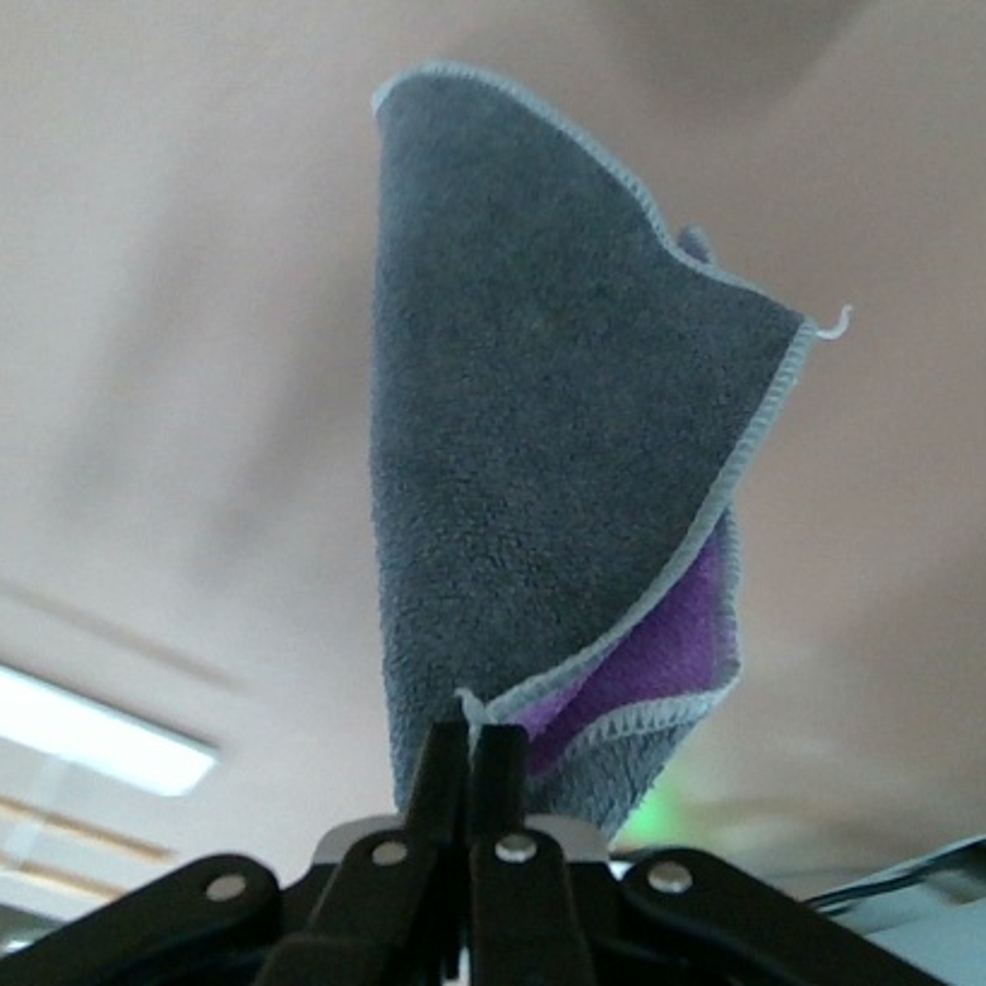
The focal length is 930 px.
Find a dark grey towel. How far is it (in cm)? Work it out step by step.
Position in the image: (585, 383)
Opposite edges: (373, 447), (753, 450)
Size in the image = sqrt((753 - 373)**2 + (450 - 447)**2) = 380 px
Real size ~ 7.9 cm
Distance = focal length * real size / size in the image = 930 * 7.9 / 380 = 19.3 cm
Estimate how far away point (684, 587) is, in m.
0.179
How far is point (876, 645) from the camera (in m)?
0.665
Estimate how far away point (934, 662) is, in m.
0.673
